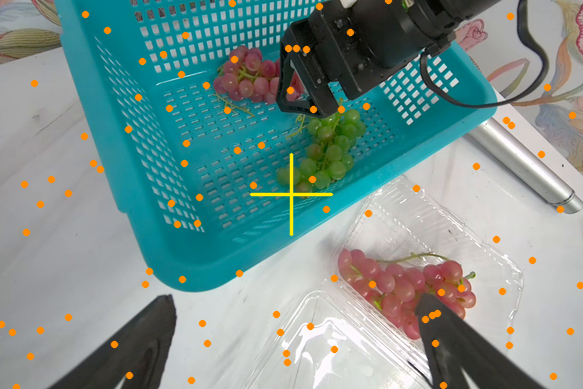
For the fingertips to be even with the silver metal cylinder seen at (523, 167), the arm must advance twenty-five centimetres.
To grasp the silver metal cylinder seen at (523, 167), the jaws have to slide right.
